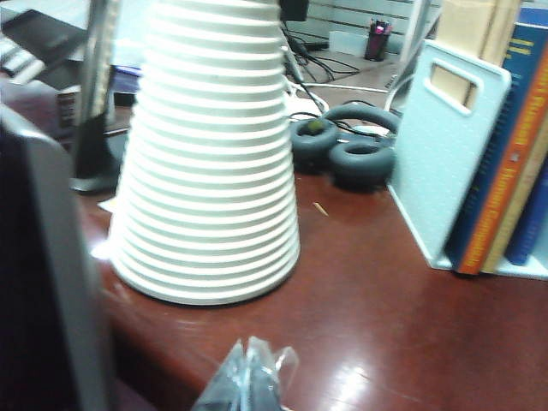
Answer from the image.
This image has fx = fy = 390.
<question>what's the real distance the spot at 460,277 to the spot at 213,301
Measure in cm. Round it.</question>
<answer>24</answer>
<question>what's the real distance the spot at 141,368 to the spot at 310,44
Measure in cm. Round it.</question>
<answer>151</answer>
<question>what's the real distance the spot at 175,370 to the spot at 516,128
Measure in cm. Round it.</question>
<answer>31</answer>
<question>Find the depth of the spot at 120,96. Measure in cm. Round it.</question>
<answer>65</answer>
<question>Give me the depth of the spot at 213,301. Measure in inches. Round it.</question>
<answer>12</answer>
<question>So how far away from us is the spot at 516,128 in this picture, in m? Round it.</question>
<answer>0.30</answer>
